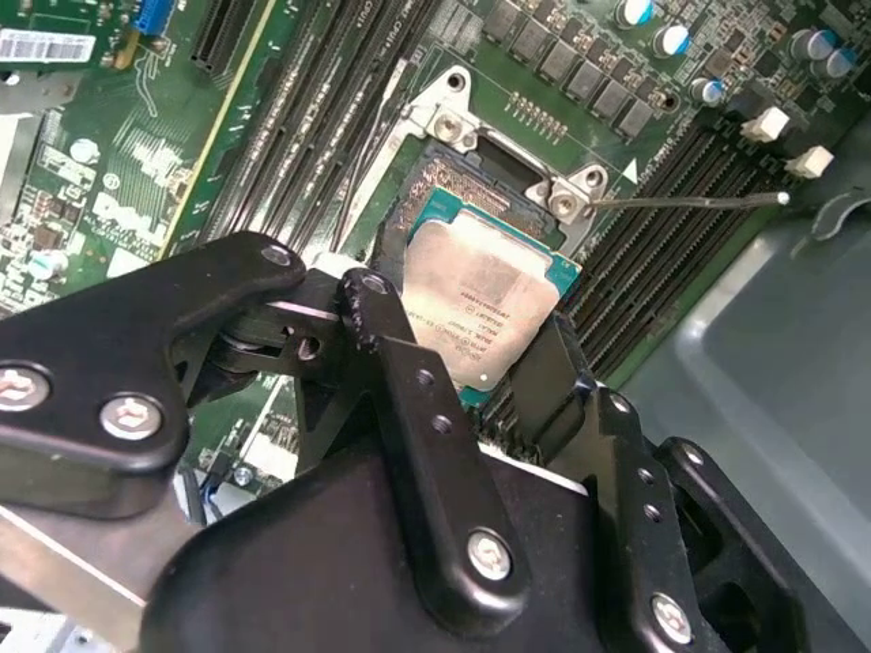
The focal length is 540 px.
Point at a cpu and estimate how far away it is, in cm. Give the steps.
Position in the image: (493, 301)
Endpoints: (406, 248), (531, 342)
Size in pixels = √((531 - 406)² + (342 - 248)²) = 156 px
True size ≈ 4.3 cm
Depth = focal length · true size / size in pixels = 540 · 4.3 / 156 = 14.9 cm
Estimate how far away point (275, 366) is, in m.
0.104
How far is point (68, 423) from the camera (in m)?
0.054
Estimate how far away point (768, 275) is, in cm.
18.9
